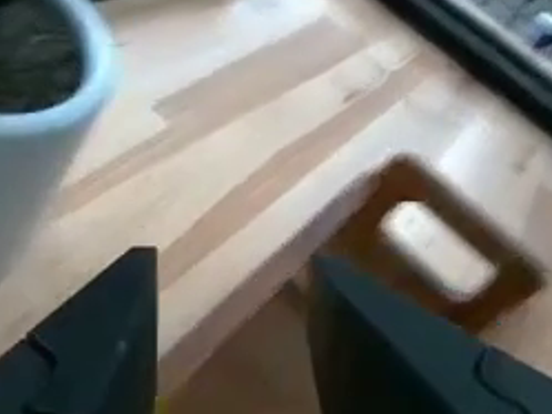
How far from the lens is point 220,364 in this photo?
0.768 feet

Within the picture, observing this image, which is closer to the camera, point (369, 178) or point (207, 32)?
point (369, 178)

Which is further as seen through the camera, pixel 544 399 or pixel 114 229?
pixel 114 229

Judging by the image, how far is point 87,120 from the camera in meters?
0.182

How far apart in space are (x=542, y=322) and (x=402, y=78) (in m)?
0.200

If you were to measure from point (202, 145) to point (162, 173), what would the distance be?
0.036 metres

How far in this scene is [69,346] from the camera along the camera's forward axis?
0.071 metres

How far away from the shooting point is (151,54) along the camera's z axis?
0.359 meters

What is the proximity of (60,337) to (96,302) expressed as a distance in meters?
0.010

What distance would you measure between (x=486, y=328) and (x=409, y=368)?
0.210m

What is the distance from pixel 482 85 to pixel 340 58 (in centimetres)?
16.0

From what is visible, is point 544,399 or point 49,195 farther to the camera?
point 49,195

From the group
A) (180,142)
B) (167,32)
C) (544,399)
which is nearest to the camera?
(544,399)

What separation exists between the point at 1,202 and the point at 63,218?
0.076 m

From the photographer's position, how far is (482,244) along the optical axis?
0.272 metres

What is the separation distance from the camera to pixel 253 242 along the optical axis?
0.988 feet

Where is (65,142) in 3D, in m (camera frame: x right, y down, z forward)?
(-0.054, -0.016, 0.178)

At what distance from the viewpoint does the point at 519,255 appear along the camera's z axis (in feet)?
0.886

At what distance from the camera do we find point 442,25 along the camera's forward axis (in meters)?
0.591

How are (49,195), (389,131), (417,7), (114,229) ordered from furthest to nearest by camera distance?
(417,7)
(389,131)
(114,229)
(49,195)

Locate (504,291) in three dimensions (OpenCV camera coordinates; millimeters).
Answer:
(81, 30, 274)

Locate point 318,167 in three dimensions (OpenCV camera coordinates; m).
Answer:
(0.020, -0.021, 0.369)

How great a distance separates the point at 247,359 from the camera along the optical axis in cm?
24.2
